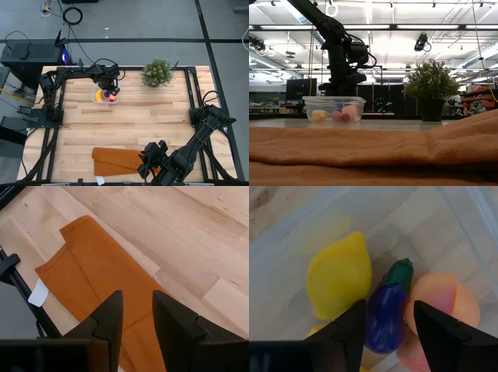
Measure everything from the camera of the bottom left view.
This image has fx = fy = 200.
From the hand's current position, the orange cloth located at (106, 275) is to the left.
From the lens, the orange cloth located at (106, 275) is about 13.5 inches away.
